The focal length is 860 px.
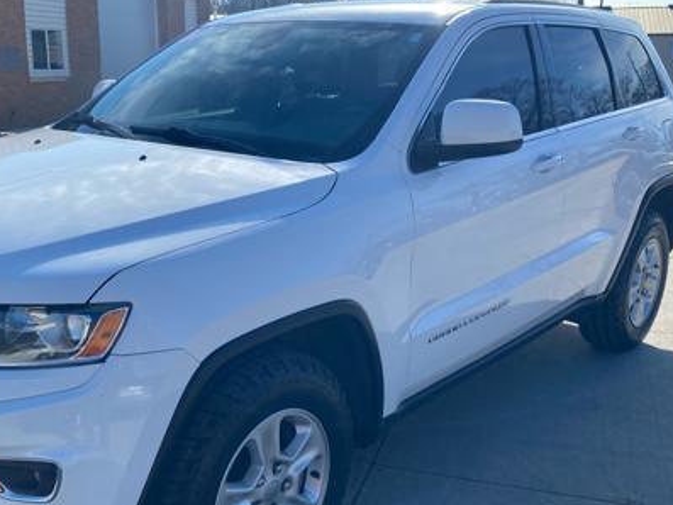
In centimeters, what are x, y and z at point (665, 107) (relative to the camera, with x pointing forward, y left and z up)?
(534, -194, 86)

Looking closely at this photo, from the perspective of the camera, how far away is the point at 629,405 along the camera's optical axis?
14.9 ft

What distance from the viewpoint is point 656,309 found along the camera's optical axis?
5.56 m

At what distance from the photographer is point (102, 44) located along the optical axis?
26.0 m

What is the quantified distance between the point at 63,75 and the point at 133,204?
23.0 metres

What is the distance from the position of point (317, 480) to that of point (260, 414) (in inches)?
21.3

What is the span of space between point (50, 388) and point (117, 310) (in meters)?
0.25

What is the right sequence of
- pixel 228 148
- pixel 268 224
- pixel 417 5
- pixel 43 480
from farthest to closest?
pixel 417 5
pixel 228 148
pixel 268 224
pixel 43 480

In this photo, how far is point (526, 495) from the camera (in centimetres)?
356

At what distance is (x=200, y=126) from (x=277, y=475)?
4.64 ft

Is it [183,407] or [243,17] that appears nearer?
[183,407]

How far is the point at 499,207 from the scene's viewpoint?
11.6 ft

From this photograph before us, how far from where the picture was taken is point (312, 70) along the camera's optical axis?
11.3 ft

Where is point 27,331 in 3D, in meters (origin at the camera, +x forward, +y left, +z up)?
(2.06, 0.77, -0.19)

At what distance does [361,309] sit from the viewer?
2.79 meters

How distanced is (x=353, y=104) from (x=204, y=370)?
1380 mm

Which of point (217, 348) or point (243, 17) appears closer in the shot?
point (217, 348)

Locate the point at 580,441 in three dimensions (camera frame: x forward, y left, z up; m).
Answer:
(4.09, -1.14, -0.89)

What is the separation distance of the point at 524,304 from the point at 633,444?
873mm

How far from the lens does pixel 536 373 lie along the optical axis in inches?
195

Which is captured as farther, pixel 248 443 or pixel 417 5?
pixel 417 5

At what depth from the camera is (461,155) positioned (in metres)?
3.14

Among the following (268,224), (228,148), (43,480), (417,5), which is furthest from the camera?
(417,5)
